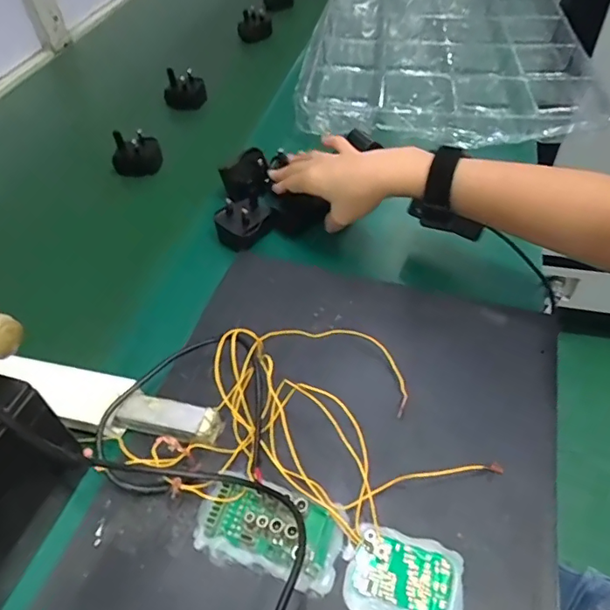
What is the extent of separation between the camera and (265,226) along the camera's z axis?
0.502 metres

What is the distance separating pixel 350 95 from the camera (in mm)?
681

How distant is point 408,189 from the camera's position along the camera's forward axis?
1.310 feet

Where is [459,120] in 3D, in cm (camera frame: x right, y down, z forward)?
(17.6, -21.1, 57.3)

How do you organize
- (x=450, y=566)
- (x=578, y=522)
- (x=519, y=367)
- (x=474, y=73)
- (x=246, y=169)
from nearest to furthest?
(x=450, y=566) < (x=519, y=367) < (x=246, y=169) < (x=474, y=73) < (x=578, y=522)

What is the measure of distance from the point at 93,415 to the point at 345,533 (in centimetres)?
19.1

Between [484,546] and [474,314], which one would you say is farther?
[474,314]

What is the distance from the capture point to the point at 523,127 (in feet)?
1.868

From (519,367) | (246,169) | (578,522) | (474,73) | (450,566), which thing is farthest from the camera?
(578,522)

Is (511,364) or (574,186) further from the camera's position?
(511,364)

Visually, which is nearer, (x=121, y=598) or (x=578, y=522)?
(x=121, y=598)

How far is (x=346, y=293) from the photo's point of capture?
44.8 centimetres

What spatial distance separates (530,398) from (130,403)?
0.293m

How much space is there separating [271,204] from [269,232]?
0.095ft

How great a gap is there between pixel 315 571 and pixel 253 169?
375mm

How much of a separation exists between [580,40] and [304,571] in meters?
0.722

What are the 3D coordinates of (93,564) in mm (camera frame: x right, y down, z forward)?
(-130, 160, 322)

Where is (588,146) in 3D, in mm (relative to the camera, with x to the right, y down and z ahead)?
(319, -179, 561)

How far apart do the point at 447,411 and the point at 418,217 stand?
0.593ft

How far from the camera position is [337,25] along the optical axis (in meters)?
0.782

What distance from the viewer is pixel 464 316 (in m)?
0.429

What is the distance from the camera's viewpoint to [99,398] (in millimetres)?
372

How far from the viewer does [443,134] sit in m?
0.577
